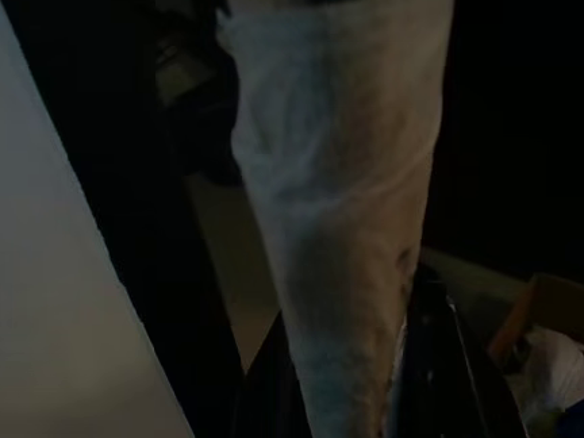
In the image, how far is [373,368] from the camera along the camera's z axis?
6.2 centimetres

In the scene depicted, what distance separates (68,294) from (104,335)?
0.029 m

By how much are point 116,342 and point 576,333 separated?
765mm

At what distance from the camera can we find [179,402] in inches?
11.27

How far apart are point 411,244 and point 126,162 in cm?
16.6

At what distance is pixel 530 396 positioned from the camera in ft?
2.342

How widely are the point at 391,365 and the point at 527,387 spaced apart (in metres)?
0.763

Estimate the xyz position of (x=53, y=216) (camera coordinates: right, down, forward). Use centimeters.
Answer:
(-8.8, -0.1, 21.0)

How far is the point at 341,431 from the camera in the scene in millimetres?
65

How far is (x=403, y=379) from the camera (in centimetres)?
7.1

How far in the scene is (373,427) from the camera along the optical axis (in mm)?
66

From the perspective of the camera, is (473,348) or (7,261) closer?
(473,348)

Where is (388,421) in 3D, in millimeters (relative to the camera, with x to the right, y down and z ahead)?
(12, 25, 68)

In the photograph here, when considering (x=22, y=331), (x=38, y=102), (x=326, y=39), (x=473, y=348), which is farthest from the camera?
(x=22, y=331)

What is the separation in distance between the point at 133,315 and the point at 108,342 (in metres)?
0.018

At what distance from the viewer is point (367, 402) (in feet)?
0.208

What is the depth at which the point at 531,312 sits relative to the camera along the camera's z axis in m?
0.840

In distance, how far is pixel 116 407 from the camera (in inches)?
10.88

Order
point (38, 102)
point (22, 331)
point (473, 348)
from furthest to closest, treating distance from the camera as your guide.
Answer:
point (22, 331) > point (38, 102) > point (473, 348)

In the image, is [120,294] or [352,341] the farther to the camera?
[120,294]

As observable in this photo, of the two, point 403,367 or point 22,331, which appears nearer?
point 403,367

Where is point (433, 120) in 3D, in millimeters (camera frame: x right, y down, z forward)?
(16, -11, 60)

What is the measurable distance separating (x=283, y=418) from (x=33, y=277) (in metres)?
0.185
